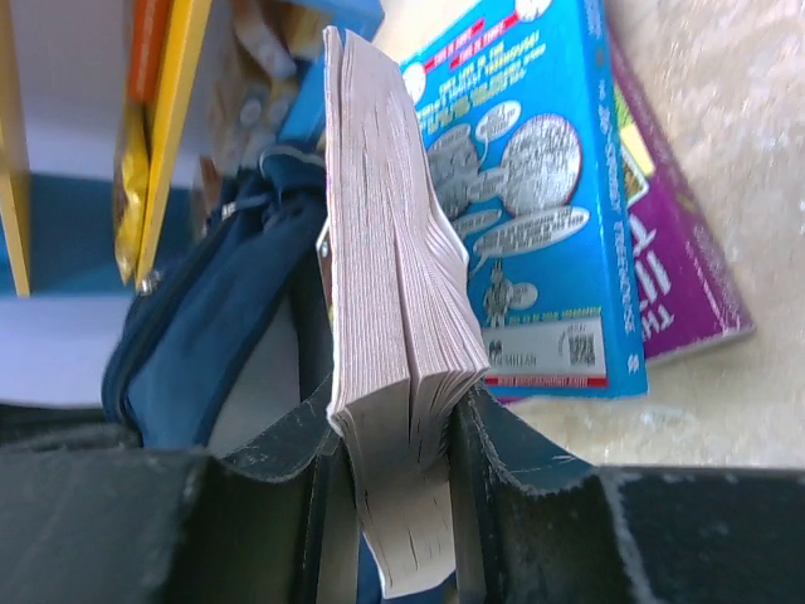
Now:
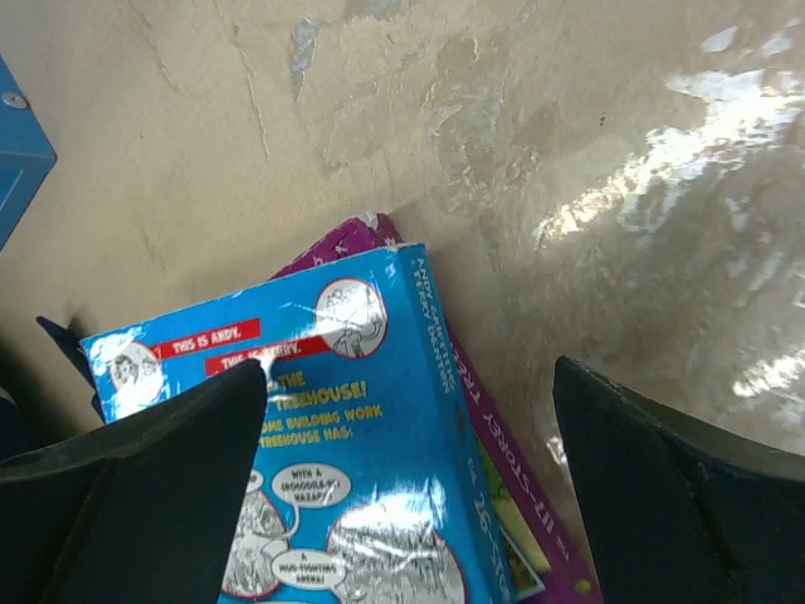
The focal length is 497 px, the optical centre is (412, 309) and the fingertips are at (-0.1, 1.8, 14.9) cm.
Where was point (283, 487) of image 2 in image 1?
[481, 129]
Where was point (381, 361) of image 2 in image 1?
[549, 13]
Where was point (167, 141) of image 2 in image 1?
out of view
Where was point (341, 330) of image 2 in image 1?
[528, 2]
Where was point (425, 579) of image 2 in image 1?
[556, 161]
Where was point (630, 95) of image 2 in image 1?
out of view
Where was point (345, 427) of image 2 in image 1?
[523, 69]
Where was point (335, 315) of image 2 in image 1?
out of view
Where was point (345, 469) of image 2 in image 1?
[519, 99]
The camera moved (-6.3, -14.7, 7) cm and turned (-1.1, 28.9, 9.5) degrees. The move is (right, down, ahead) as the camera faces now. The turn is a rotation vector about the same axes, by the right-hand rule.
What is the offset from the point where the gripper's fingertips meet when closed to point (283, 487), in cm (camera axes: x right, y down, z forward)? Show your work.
In image 1: (481, 129)
Lens distortion: small
Without the rotation = (481, 129) rotated by (1.1, -28.9, -9.5) degrees = (186, 116)
Parallax in y = 116 - 487 = -371 px
Pixels from centre = 116 - 309 = -193 px
Depth = (focal length · move down - pixels from centre · move ahead) / parallax = (497 · (-14.7) - (-193) · 7) / (-371) = (-7305.9 - (-1351)) / (-371) = -5954.9 / (-371) = 16.1 cm
Right of the camera = (x - centre x) · depth / focal length = (283 - 412) · 16.1 / 497 = -4.2 cm
Down from the camera = (y - centre y) · depth / focal length = (487 - 309) · 16.1 / 497 = 5.8 cm
From the fingertips = (right, down, depth) - fingertips = (-4.2, 5.8, 16.1) - (-0.1, 1.8, 14.9) = (-4.1, 4.0, 1.2) cm
Is that point where the fingertips would close? no
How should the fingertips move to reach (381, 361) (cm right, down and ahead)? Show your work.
In image 1: (549, 13)
Lens distortion: small
Without the rotation = (549, 13) rotated by (1.1, -28.9, -9.5) degrees = (240, -3)
Parallax in y = -3 - 361 = -364 px
Pixels from centre = -3 - 309 = -312 px
Depth = (focal length · move down - pixels from centre · move ahead) / parallax = (497 · (-14.7) - (-312) · 7) / (-364) = (-7305.9 - (-2184)) / (-364) = -5121.9 / (-364) = 14.1 cm
Right of the camera = (x - centre x) · depth / focal length = (381 - 412) · 14.1 / 497 = -0.9 cm
Down from the camera = (y - centre y) · depth / focal length = (361 - 309) · 14.1 / 497 = 1.5 cm
From the fingertips = (right, down, depth) - fingertips = (-0.9, 1.5, 14.1) - (-0.1, 1.8, 14.9) = (-0.8, -0.3, -0.8) cm
Is that point where the fingertips would close? yes
